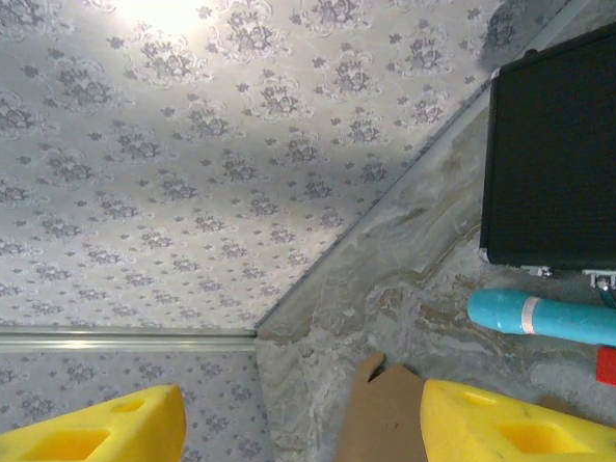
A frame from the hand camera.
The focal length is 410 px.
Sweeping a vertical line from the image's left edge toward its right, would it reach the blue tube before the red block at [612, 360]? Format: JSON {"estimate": "yes"}
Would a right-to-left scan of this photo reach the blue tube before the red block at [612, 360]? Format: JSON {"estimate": "no"}
